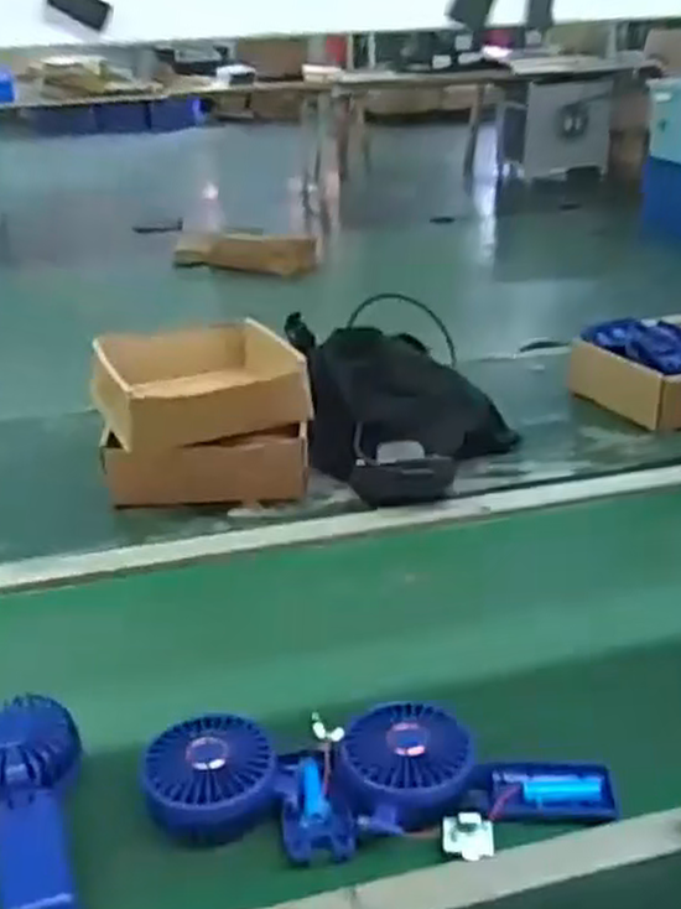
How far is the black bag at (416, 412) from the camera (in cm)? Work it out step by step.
Endpoints: (299, 312), (429, 503)
True span: about 27.0 cm
Span in pixels = sqrt((429 - 299)^2 + (503 - 312)^2) = 231 px
Focal length: about 980 px
Depth = focal length * true span / span in pixels = 980 * 27.0 / 231 = 114.5 cm
